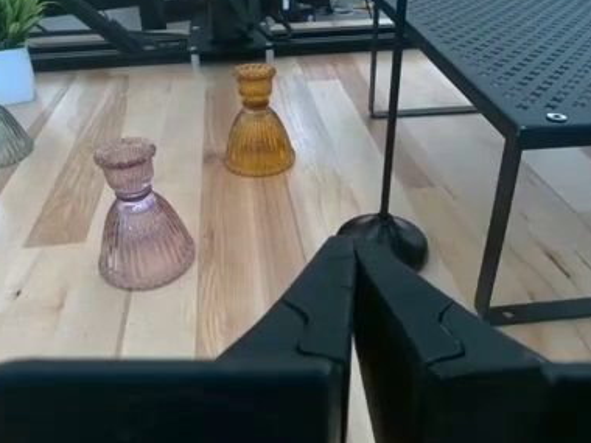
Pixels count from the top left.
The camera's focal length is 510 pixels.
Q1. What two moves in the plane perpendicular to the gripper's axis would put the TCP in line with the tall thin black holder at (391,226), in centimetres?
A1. Right 5.0 centimetres, then down 10.7 centimetres.

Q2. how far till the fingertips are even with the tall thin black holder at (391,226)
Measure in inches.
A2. 8.9 inches.

